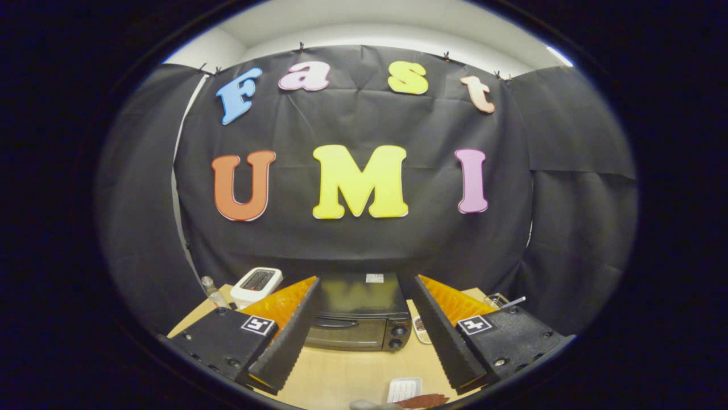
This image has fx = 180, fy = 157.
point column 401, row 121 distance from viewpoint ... 649 millimetres
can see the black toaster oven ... True
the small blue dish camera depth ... Not visible
